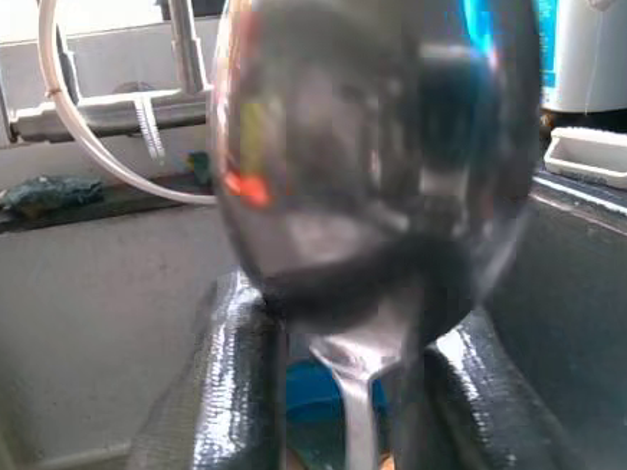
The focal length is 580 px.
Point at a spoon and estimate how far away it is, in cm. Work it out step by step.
Location: (374, 112)
Edges: (242, 264), (504, 264)
Apparent size = 504 - 242 = 262 px
True size: about 3.2 cm
Depth = focal length * true size / apparent size = 580 * 3.2 / 262 = 7.1 cm
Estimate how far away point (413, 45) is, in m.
0.06
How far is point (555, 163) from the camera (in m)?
0.38
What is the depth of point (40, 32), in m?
0.41
